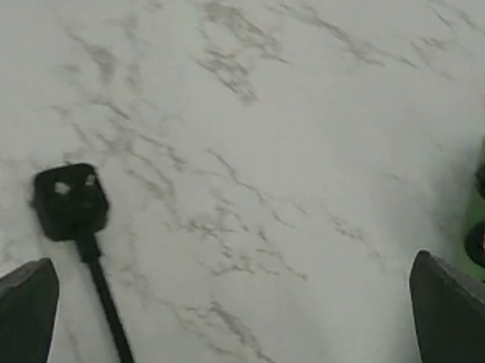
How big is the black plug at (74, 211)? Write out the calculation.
Actual size ≈ 5.1 cm
Opposite edges: (57, 168), (92, 258)
Size in the image = √((92 - 57)² + (258 - 168)²) = 97 px
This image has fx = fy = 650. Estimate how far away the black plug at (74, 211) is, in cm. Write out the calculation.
Distance = focal length × actual size / size in the image = 650 × 5.1 / 97 = 34.2 cm
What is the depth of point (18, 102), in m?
0.371
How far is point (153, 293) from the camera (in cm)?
33.1
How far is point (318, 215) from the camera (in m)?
0.383
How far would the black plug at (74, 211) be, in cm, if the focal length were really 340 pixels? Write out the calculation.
Distance = focal length × actual size / size in the image = 340 × 5.1 / 97 = 17.9 cm
